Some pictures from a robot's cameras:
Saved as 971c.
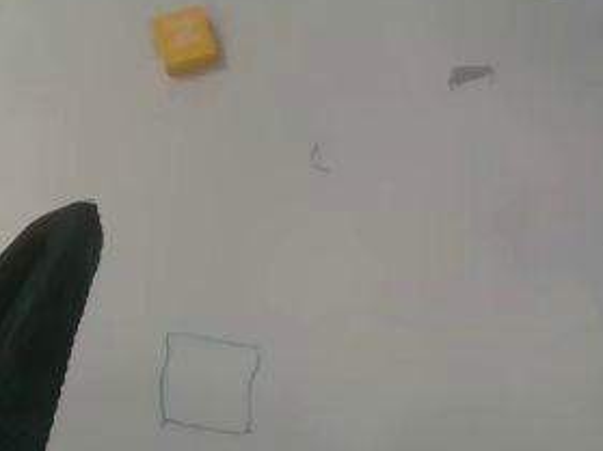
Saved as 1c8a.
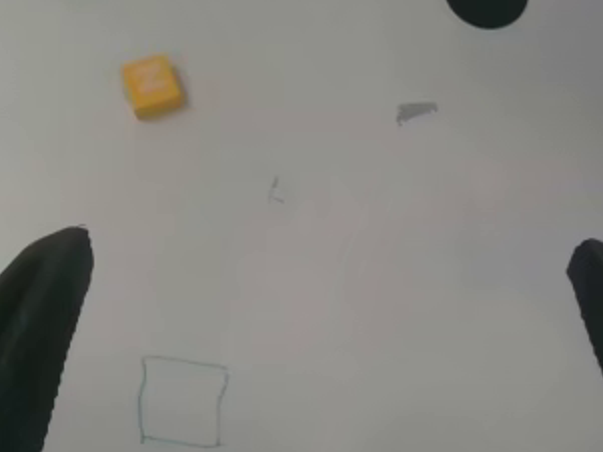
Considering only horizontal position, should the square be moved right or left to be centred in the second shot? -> Right
